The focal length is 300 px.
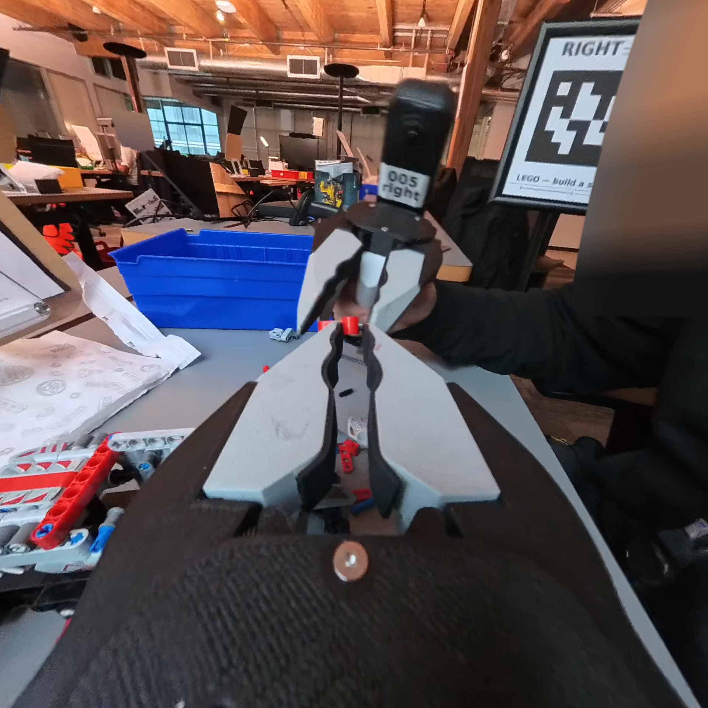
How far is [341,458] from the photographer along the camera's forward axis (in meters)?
0.243

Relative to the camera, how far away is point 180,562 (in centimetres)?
5.3

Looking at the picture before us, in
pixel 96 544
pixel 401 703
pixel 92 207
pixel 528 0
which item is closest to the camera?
pixel 401 703

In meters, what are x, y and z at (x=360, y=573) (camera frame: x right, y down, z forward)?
(0.001, 0.037, 0.050)

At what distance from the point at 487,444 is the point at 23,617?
235 millimetres

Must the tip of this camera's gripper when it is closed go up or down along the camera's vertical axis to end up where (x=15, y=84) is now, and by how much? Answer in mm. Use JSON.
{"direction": "up", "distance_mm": 4194}

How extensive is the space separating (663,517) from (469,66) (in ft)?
13.285

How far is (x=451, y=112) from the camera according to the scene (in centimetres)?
18.7

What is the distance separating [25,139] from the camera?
2943 millimetres

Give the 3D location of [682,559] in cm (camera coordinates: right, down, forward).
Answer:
(21.5, 13.5, 19.5)

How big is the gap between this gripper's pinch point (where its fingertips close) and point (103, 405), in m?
0.250

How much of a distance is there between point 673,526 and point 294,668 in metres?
0.311

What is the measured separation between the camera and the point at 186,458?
0.234 ft

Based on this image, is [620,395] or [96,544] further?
[620,395]

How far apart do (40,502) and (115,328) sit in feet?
1.034

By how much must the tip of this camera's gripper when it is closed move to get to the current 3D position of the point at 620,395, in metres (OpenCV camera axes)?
(0.368, 0.072, 0.257)

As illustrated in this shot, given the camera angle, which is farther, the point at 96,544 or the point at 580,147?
the point at 580,147

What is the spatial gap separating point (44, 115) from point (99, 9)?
73.53 inches

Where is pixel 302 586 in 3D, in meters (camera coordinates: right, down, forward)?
(-0.008, 0.037, 0.047)

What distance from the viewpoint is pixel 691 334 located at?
9.69 inches

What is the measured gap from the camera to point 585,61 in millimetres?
551

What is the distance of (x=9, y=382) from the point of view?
0.828 ft

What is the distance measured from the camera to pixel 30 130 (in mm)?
4720

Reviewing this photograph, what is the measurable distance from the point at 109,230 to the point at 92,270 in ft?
13.747

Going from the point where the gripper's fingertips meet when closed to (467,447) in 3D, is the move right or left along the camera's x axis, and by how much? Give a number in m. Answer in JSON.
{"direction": "right", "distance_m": 0.029}

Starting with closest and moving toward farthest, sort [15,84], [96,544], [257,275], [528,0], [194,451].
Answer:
[194,451]
[96,544]
[257,275]
[528,0]
[15,84]
